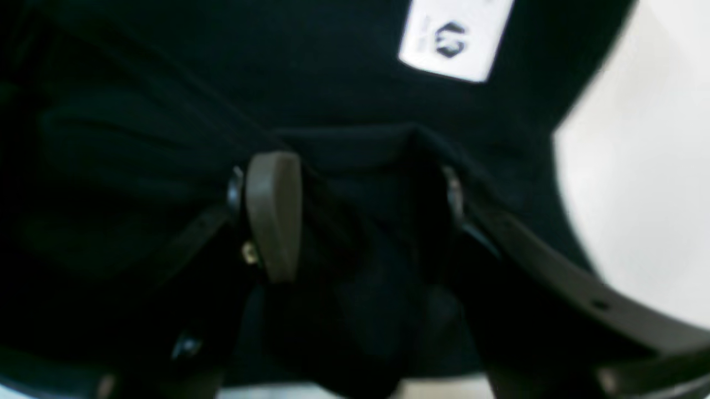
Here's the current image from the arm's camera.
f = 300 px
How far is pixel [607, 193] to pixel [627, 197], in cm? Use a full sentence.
The vector from pixel [607, 193] to pixel [627, 197] has a length of 1.1 centimetres.
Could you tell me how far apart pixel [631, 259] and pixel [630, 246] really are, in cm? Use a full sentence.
Going straight from pixel [631, 259] to pixel [630, 246] covers 0.7 centimetres.
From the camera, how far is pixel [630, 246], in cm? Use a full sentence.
Pixel [630, 246] is at a depth of 15.7 centimetres.
